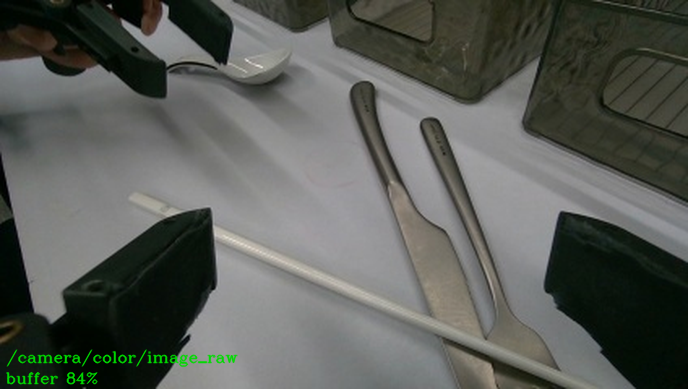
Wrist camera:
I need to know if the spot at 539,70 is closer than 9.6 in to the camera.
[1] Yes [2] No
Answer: 1
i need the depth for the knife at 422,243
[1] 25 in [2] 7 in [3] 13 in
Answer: 2
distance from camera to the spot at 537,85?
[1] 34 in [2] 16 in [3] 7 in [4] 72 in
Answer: 3
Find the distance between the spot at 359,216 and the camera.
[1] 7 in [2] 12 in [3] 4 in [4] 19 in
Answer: 1
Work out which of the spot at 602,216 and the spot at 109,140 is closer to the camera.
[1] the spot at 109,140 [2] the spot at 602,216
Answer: 2
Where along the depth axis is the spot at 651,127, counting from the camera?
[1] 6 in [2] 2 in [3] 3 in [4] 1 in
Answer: 1
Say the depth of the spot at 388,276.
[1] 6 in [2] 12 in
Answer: 1
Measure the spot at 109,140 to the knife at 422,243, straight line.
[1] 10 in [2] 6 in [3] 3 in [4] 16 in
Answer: 1
